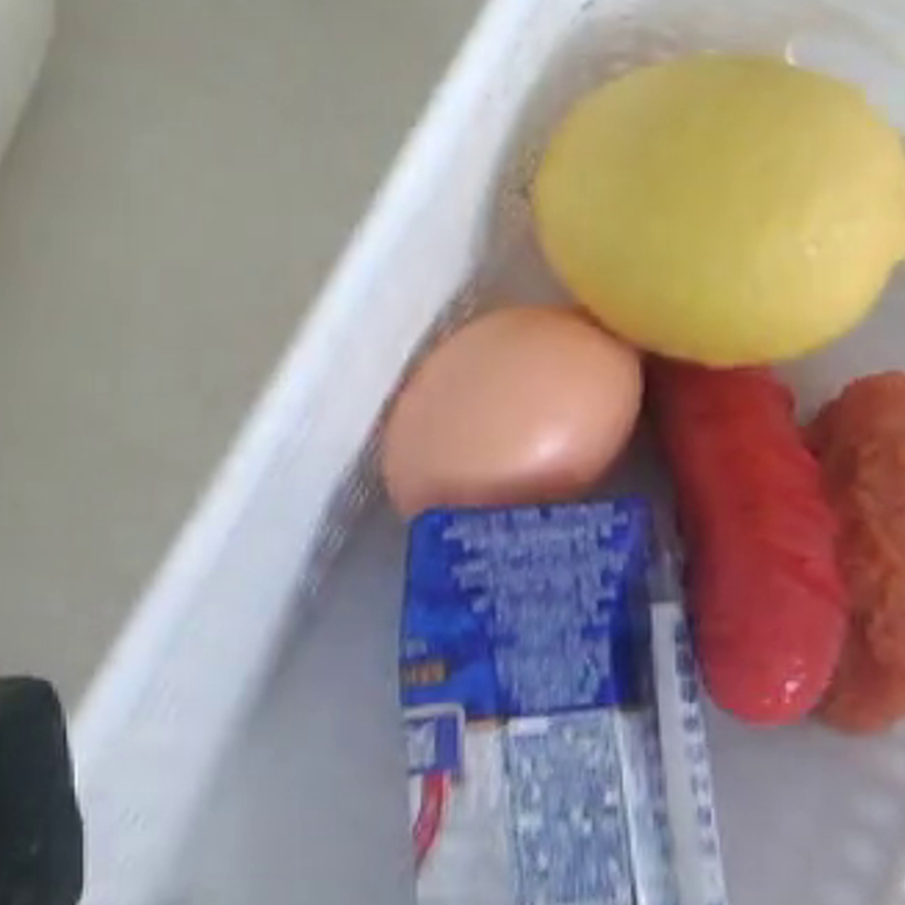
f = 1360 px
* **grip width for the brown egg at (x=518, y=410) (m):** 0.047
